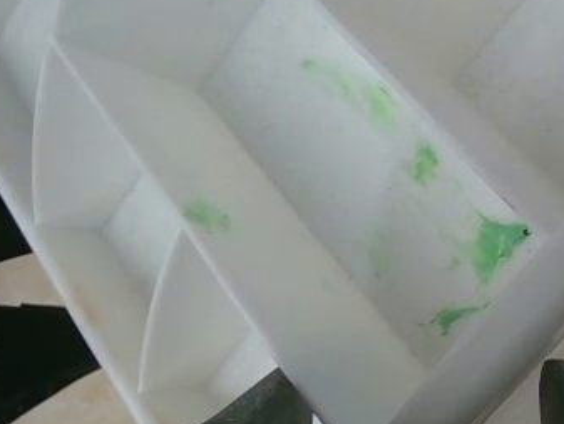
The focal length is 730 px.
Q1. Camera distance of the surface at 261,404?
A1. Roughly 11.4 cm.

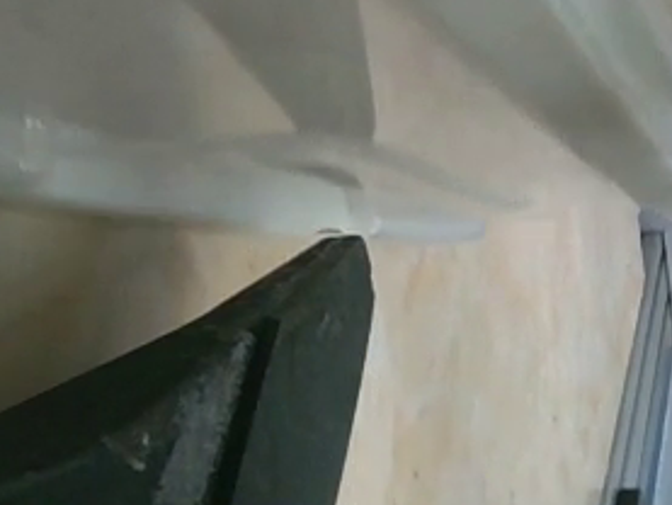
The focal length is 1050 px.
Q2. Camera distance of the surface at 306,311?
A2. Roughly 12.0 cm.

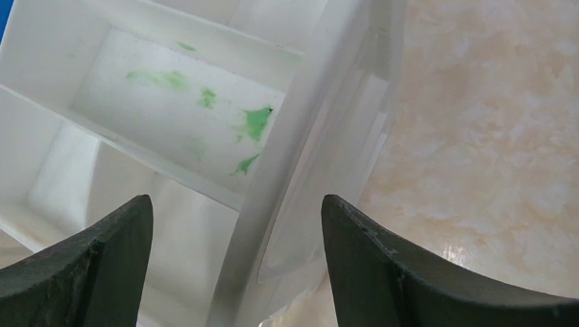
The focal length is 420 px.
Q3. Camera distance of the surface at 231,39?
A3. Roughly 14.0 cm.

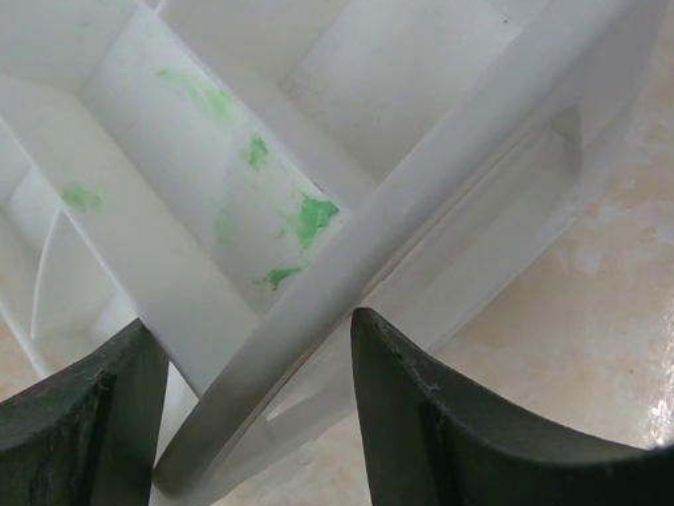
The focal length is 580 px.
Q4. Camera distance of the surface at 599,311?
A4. Roughly 31.9 cm.

